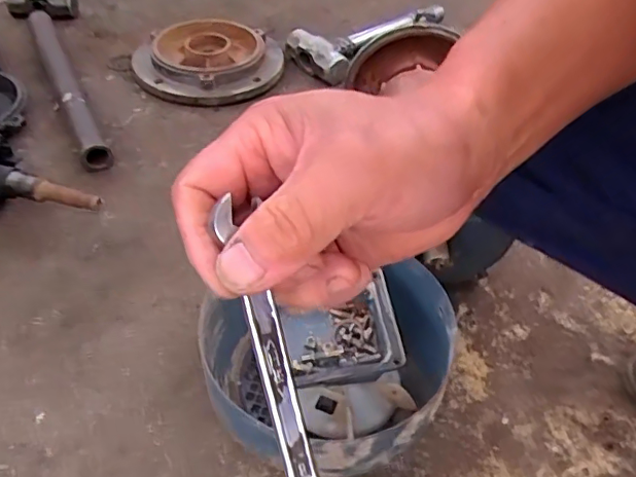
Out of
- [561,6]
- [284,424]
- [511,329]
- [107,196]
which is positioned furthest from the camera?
[107,196]

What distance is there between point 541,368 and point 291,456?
0.455m

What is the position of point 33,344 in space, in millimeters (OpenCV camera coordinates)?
(-293, 110, 592)

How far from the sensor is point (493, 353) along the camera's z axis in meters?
0.594

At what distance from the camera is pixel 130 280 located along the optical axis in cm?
67.4

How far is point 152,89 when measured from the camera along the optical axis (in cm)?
90.2

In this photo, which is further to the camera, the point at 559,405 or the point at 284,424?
the point at 559,405

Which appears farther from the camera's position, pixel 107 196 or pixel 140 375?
pixel 107 196

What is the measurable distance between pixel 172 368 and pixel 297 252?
0.426 meters

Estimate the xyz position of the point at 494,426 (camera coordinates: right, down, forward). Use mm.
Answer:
(164, 175, 536)

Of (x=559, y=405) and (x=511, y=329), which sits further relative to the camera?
(x=511, y=329)

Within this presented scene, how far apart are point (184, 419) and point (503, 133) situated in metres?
0.419

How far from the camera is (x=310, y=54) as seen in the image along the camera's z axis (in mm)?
914

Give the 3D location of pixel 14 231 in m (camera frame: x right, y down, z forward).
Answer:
(-0.364, -0.008, 0.692)

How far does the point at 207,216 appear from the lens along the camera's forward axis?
0.206 meters

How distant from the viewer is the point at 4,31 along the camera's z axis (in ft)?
3.195

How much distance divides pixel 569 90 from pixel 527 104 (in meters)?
0.033

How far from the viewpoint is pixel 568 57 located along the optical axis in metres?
0.263

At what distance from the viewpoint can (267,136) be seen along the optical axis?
0.683ft

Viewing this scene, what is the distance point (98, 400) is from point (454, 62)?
1.401 feet

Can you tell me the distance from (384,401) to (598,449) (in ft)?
0.651

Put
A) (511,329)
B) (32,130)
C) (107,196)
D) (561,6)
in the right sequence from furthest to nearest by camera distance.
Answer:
1. (32,130)
2. (107,196)
3. (511,329)
4. (561,6)

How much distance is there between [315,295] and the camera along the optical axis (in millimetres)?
222
